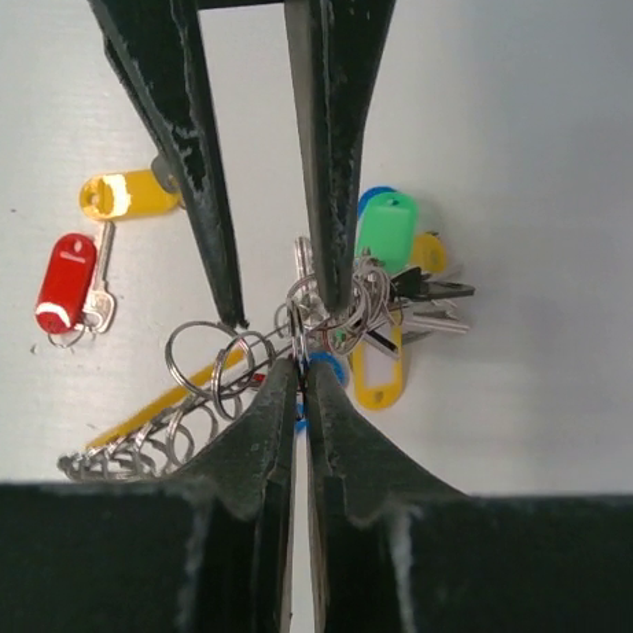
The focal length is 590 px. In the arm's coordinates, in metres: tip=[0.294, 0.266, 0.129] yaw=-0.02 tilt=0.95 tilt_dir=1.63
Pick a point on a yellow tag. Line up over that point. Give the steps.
Yellow tag: pixel (378, 392)
Where the gripper would land: (333, 355)
Offset right in the picture ≈ 0.020 m
Offset up in the picture ≈ -0.017 m
Picture right, in the arm's axes = (cos(yaw), sin(yaw)) = (cos(-0.02), sin(-0.02)) = (1.000, -0.020)
Picture up, in the arm's axes = (-sin(yaw), cos(yaw)) = (0.020, 1.000)
Move = offset right × picture right + offset up × picture up = 0.020 × (1.000, -0.020) + (-0.017) × (0.020, 1.000) = (0.020, -0.017) m
Goal = tip + move = (0.294, 0.266) + (0.020, -0.017) = (0.314, 0.249) m
Length of the move = √(0.020² + (-0.017)²) = 0.026 m
Lined up before moving (within 0.02 m)? 0.026 ≥ 0.02, so no
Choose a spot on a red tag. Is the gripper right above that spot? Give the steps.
Red tag: pixel (74, 251)
Where the gripper would land: (333, 355)
Offset right in the picture ≈ -0.122 m
Offset up in the picture ≈ 0.050 m
Picture right, in the arm's axes = (cos(yaw), sin(yaw)) = (cos(-0.02), sin(-0.02)) = (1.000, -0.020)
Picture up, in the arm's axes = (-sin(yaw), cos(yaw)) = (0.020, 1.000)
Move = offset right × picture right + offset up × picture up = -0.122 × (1.000, -0.020) + 0.050 × (0.020, 1.000) = (-0.121, 0.052) m
Goal = tip + move = (0.294, 0.266) + (-0.121, 0.052) = (0.173, 0.318) m
Length of the move = √((-0.121)² + 0.052²) = 0.132 m
Lined up (within 0.02 m)? 0.132 ≥ 0.02, so no
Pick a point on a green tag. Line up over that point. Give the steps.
Green tag: pixel (390, 213)
Where the gripper would land: (333, 355)
Offset right in the picture ≈ 0.027 m
Offset up in the picture ≈ 0.063 m
Picture right, in the arm's axes = (cos(yaw), sin(yaw)) = (cos(-0.02), sin(-0.02)) = (1.000, -0.020)
Picture up, in the arm's axes = (-sin(yaw), cos(yaw)) = (0.020, 1.000)
Move = offset right × picture right + offset up × picture up = 0.027 × (1.000, -0.020) + 0.063 × (0.020, 1.000) = (0.028, 0.062) m
Goal = tip + move = (0.294, 0.266) + (0.028, 0.062) = (0.322, 0.328) m
Length of the move = √(0.028² + 0.062²) = 0.068 m
Lined up before moving (within 0.02 m)? 0.068 ≥ 0.02, so no
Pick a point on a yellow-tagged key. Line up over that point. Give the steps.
Yellow-tagged key: pixel (120, 194)
Where the gripper would land: (333, 355)
Offset right in the picture ≈ -0.100 m
Offset up in the picture ≈ 0.076 m
Picture right, in the arm's axes = (cos(yaw), sin(yaw)) = (cos(-0.02), sin(-0.02)) = (1.000, -0.020)
Picture up, in the arm's axes = (-sin(yaw), cos(yaw)) = (0.020, 1.000)
Move = offset right × picture right + offset up × picture up = -0.100 × (1.000, -0.020) + 0.076 × (0.020, 1.000) = (-0.098, 0.078) m
Goal = tip + move = (0.294, 0.266) + (-0.098, 0.078) = (0.196, 0.344) m
Length of the move = √((-0.098)² + 0.078²) = 0.125 m
Lined up before moving (within 0.02 m)? 0.125 ≥ 0.02, so no
